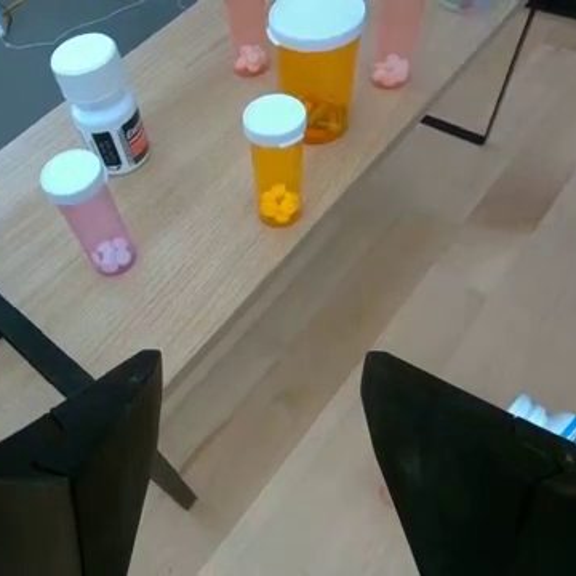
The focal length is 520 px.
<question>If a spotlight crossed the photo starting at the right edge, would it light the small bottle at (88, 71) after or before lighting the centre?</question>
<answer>after</answer>
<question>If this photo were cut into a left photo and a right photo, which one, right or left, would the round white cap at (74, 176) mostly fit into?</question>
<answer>left</answer>
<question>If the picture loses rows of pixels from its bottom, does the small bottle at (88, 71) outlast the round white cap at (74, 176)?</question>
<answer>yes</answer>
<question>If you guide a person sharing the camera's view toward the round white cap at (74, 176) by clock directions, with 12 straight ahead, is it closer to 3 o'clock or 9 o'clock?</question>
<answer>9 o'clock</answer>
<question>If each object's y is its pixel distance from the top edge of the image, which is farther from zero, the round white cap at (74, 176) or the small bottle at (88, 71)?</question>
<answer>the round white cap</answer>
